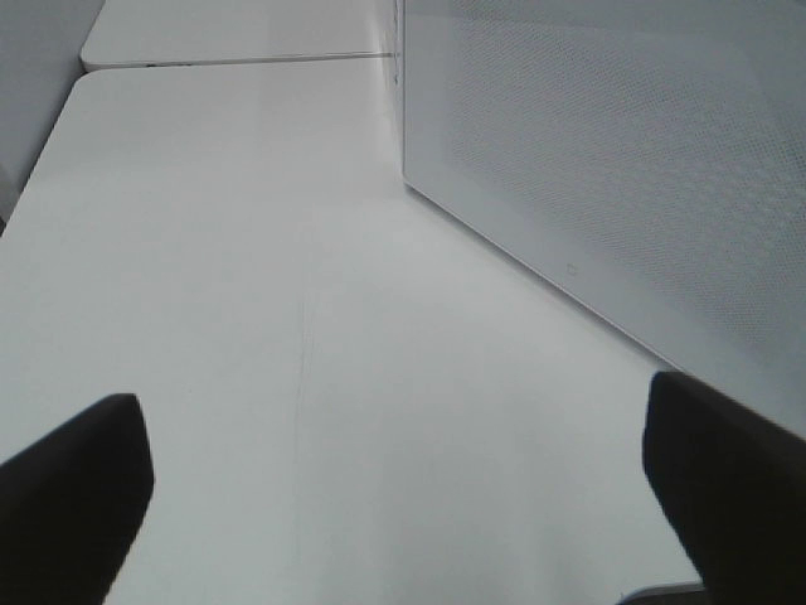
What forward distance along the gripper's axis separates the fingertips from the microwave near column 617, row 139?
Answer: Around 0.25 metres
sideways and vertical correction to aim the gripper at the microwave near column 617, row 139?
Answer: 0.13 metres right, 0.02 metres up
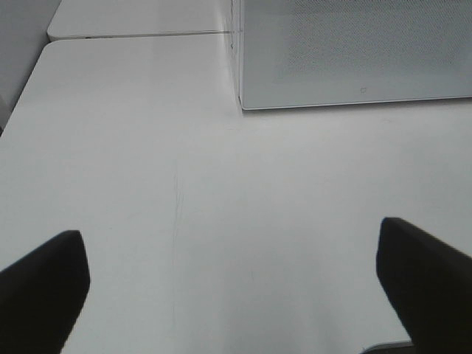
What forward distance along the gripper's axis separates the fingertips from the microwave near column 302, row 53?
Answer: Around 0.38 metres
sideways and vertical correction to aim the gripper at the microwave near column 302, row 53?
Answer: 0.09 metres right, 0.04 metres up
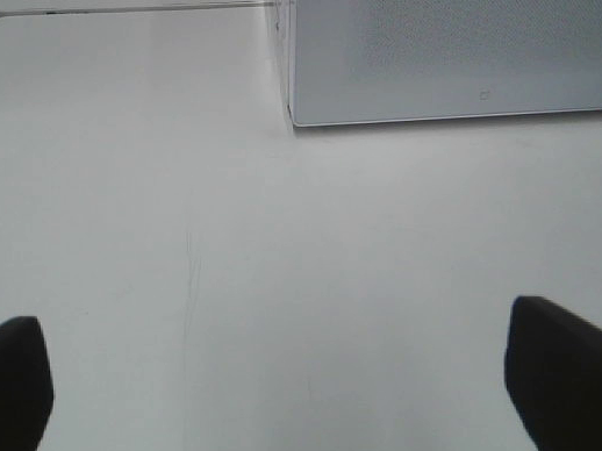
What forward distance along the gripper's axis separates the fingertips from the microwave near column 388, row 37?
Answer: Around 0.38 metres
sideways and vertical correction to aim the gripper at the microwave near column 388, row 37?
Answer: 0.09 metres right, 0.04 metres up
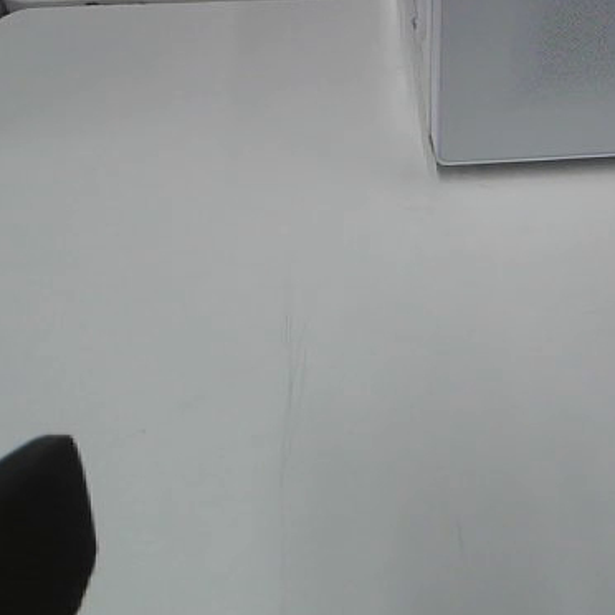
What forward distance along the gripper's axis separates the fingertips from the microwave near column 572, row 38?
Answer: Around 0.40 metres
sideways and vertical correction to aim the gripper at the microwave near column 572, row 38?
Answer: 0.10 metres right, 0.03 metres up
